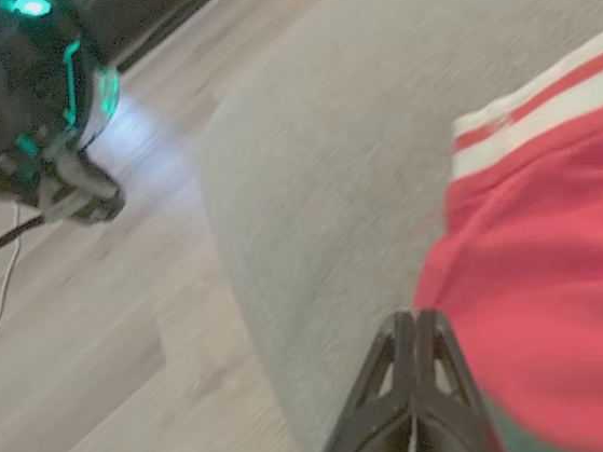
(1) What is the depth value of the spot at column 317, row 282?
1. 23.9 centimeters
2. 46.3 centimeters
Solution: 1
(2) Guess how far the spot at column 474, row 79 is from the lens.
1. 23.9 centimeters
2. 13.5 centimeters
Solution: 1
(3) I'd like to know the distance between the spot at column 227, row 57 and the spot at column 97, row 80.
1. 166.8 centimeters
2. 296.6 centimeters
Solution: 1
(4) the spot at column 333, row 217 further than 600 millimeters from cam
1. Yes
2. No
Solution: 2
